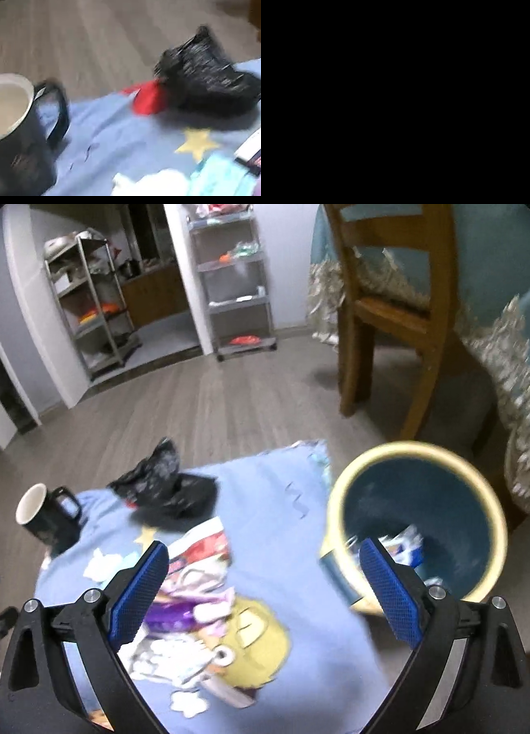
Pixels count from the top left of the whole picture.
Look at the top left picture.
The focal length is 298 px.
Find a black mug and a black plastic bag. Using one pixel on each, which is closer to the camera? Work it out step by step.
Black mug: at (8, 134), depth ≈ 20.9 cm
Black plastic bag: at (211, 78), depth ≈ 34.2 cm
Compare the depths: 20.9 < 34.2
Closer: black mug
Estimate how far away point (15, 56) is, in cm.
87.9
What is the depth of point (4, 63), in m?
0.85
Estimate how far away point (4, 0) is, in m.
1.23
